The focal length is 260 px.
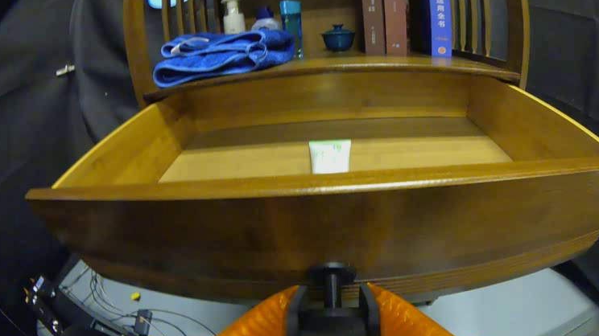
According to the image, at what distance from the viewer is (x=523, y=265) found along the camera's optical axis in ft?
0.414

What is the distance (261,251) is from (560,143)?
0.966 ft

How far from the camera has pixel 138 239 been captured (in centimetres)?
14.4

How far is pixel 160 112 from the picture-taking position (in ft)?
1.114

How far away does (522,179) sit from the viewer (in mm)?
96

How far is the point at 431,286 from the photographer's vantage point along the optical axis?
139 millimetres

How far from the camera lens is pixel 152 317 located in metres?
0.804

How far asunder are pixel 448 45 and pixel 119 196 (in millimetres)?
519

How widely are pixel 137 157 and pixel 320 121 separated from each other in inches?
11.04

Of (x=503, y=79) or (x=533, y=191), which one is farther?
(x=503, y=79)

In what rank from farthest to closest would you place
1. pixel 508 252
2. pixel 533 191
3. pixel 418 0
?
pixel 418 0 > pixel 508 252 > pixel 533 191

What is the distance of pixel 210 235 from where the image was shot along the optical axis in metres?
0.131

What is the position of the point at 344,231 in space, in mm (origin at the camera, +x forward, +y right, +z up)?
(121, 21, -35)

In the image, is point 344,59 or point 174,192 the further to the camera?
point 344,59

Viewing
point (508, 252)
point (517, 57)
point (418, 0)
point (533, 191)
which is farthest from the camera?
point (418, 0)

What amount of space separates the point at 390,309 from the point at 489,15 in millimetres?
488

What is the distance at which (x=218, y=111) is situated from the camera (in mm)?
427

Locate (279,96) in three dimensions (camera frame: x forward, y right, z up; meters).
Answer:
(0.404, -0.033, 0.129)

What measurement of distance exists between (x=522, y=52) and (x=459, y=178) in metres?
0.307

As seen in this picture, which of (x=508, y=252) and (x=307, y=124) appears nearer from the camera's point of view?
(x=508, y=252)

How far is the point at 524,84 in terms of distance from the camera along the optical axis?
24.3 centimetres

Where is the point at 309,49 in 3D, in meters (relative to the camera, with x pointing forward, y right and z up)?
(0.574, 0.015, 0.326)

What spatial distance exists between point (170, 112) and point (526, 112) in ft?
1.590
